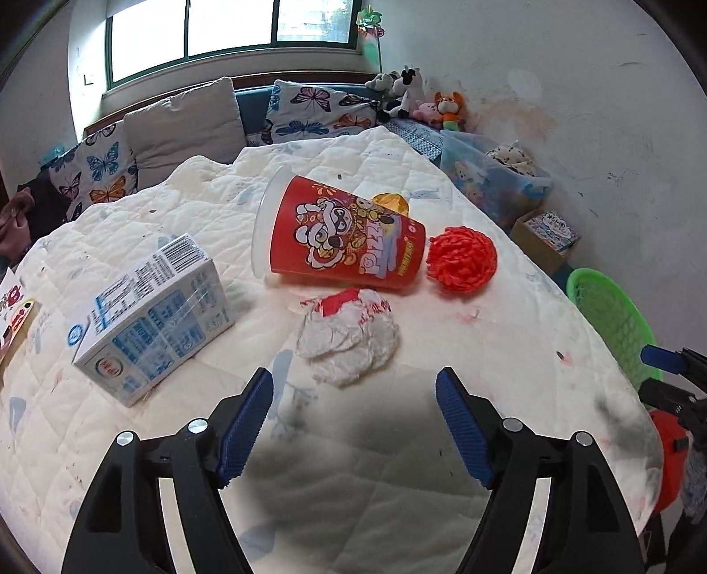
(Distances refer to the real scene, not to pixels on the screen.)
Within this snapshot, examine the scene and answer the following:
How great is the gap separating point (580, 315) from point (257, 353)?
0.324 metres

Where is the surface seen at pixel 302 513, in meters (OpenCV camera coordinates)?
(-0.027, 0.120, 0.106)

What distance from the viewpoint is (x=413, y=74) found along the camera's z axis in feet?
3.767

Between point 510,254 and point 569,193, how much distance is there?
87.7cm

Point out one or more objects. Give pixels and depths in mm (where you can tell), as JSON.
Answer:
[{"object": "white quilt", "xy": [397, 167], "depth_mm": 396}, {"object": "red foam net", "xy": [462, 259]}, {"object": "toppled red printed cup", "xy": [340, 233], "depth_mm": 175}]

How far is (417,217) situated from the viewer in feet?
1.013

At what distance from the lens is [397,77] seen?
4.121ft

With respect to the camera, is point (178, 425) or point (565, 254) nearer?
point (178, 425)

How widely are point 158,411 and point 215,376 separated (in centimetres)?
5.0

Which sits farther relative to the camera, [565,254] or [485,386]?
[565,254]

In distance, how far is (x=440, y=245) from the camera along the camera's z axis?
0.211 m

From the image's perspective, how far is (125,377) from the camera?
11.5 cm

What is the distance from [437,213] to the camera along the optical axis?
1.046 ft

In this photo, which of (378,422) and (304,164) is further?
(304,164)

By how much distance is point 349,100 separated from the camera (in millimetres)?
1234

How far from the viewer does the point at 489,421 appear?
0.073 metres

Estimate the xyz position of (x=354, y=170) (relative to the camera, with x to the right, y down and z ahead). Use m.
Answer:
(0.001, -0.172, 0.378)

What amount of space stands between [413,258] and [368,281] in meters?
0.037
